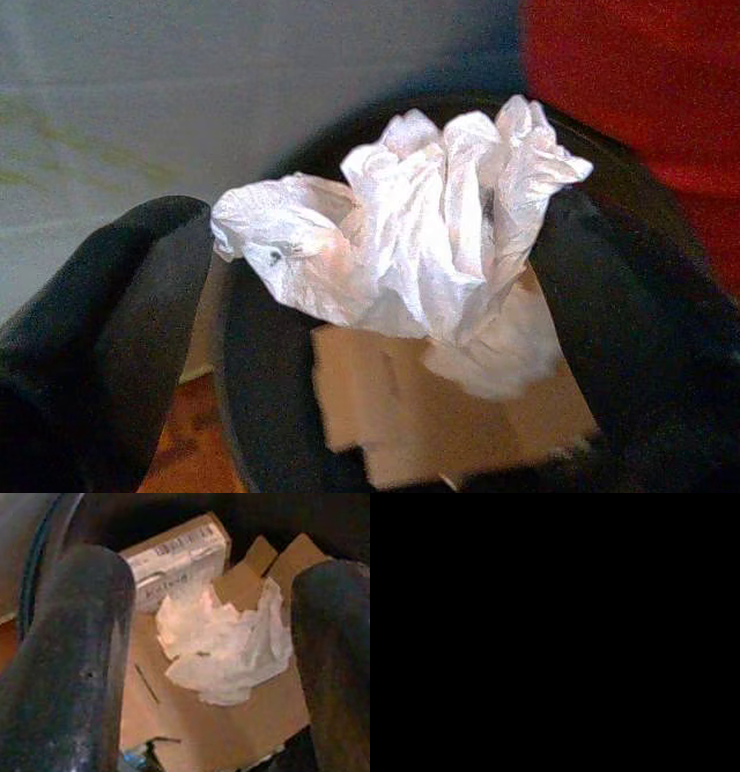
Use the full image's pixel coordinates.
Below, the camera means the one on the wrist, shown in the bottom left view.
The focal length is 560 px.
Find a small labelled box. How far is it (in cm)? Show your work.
Location: (176, 551)
Edges: (164, 532), (186, 581)
Apparent size = √((186 − 164)² + (581 − 532)²) = 54 px
True size ≈ 4.8 cm
Depth = focal length × true size ÷ apparent size = 560 × 4.8 ÷ 54 = 49.8 cm
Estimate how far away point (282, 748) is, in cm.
46.9
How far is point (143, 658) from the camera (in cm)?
45.8
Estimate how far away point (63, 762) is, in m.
0.06
